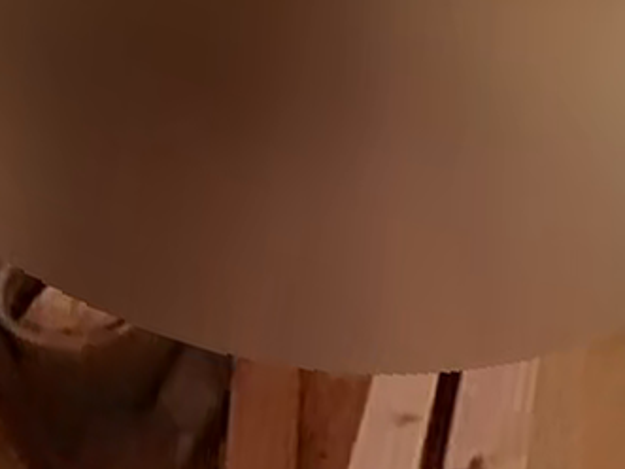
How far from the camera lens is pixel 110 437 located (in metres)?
1.707

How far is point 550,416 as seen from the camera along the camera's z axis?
4.637 feet

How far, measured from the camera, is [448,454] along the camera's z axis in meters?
1.339

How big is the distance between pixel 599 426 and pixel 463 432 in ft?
0.599

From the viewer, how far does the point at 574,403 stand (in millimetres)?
1414

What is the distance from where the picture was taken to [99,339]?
1689mm

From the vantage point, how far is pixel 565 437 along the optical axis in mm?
1451

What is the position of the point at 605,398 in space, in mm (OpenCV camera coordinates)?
(269, 151, 1426)

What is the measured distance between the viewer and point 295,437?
1.728 metres

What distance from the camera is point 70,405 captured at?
1701 millimetres

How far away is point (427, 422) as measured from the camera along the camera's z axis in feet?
4.300

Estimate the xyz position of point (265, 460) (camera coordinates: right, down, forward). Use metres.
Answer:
(-0.054, 0.258, 1.721)

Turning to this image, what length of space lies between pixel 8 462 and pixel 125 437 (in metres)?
0.136

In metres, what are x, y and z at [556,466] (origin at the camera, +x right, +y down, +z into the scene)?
(0.230, 0.220, 1.461)
